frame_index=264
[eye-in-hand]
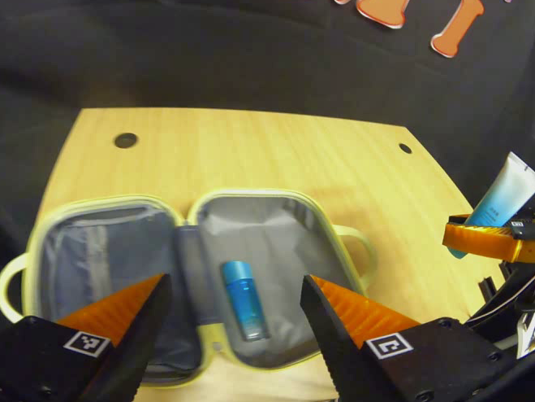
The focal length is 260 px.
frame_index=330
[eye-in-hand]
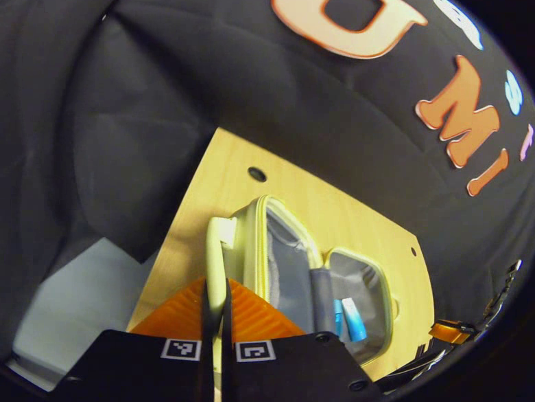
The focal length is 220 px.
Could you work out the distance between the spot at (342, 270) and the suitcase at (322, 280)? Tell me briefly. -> Estimated: 0.123m.
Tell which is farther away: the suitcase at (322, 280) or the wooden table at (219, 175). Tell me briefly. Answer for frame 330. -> The wooden table is the more distant one.
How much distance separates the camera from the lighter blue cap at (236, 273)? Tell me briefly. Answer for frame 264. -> 0.347m, roughly.
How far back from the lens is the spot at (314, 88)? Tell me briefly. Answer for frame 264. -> It's about 0.612m away.
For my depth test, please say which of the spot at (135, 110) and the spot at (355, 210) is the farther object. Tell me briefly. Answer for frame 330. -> The spot at (355, 210) lies farther out.
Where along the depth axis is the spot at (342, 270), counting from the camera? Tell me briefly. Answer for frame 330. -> It's 0.466m away.
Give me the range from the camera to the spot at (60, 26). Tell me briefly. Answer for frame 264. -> It's roughly 0.267m from the lens.
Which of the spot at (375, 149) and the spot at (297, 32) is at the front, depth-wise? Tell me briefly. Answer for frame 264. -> The spot at (297, 32), it seems.
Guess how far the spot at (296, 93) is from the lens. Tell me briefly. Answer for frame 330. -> Its depth is about 0.496m.
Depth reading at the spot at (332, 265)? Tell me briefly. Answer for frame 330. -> I'd say 0.451m.
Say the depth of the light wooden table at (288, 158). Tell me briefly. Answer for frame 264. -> About 0.625m from the camera.
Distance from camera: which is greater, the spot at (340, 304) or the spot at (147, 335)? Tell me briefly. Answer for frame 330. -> That's the spot at (340, 304).
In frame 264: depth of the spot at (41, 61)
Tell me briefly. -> I'd estimate 0.316m.
